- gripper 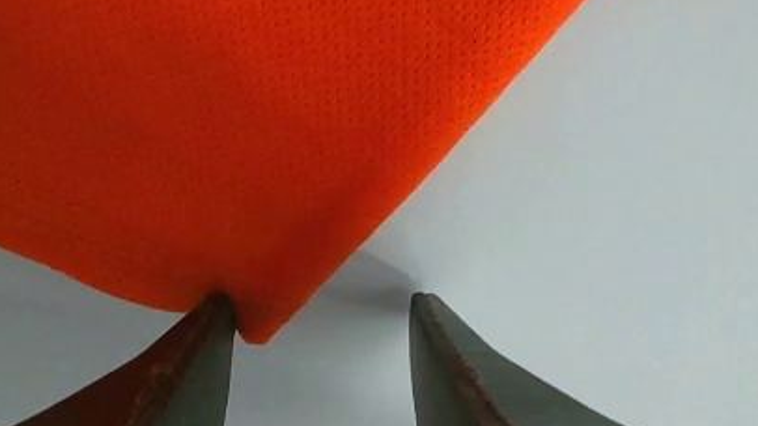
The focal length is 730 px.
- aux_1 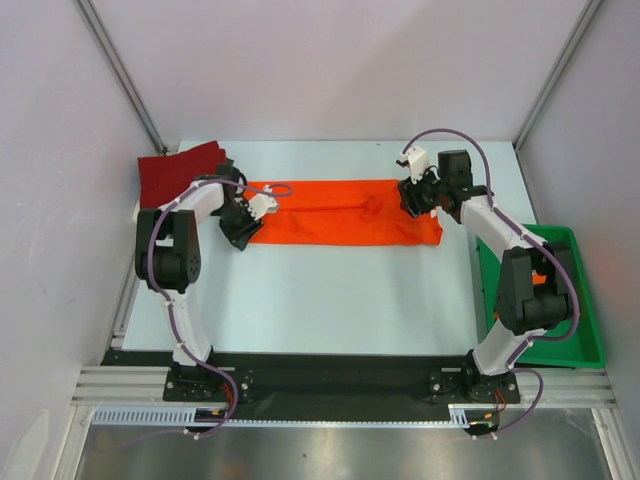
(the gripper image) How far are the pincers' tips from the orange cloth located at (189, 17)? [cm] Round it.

7

